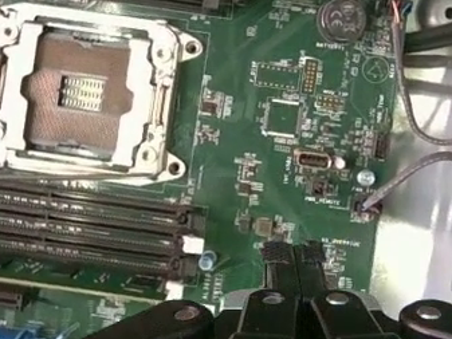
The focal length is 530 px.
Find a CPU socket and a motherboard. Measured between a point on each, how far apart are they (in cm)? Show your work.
CPU socket: pixel (79, 82), depth ~ 24.1 cm
Motherboard: pixel (83, 136), depth ~ 24.0 cm
Offset in the image plane ~ 2.5 cm
Depth offset = 24.1 - 24.0 = 0.1 cm
Total distance = sqrt(offset in the image plane**2 + depth offset**2) = sqrt(2.5**2 + 0.1**2) = 2.5 cm
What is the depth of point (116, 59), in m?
0.240
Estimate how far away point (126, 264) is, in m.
0.237
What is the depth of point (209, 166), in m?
0.244
